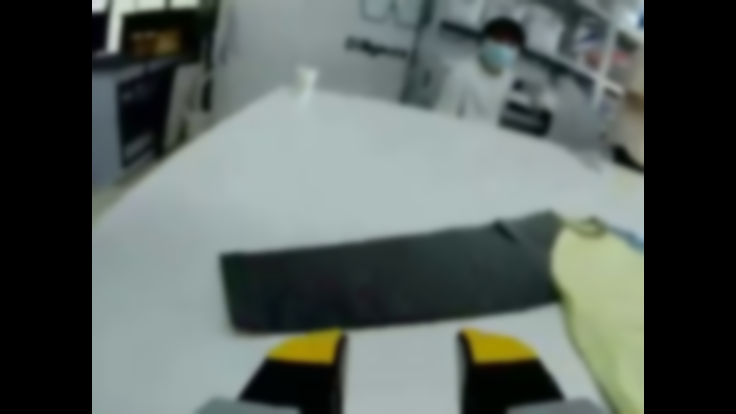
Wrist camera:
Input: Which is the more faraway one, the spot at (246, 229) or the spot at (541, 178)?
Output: the spot at (541, 178)
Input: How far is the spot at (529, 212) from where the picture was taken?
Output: 449 mm
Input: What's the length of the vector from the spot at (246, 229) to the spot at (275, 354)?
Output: 227 mm
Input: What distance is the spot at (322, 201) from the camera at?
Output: 370 mm
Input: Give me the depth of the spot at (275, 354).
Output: 90 mm
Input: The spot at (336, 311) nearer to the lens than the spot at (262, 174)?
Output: yes
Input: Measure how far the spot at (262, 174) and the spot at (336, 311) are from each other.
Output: 246 mm
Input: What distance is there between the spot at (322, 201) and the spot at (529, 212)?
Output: 321 mm
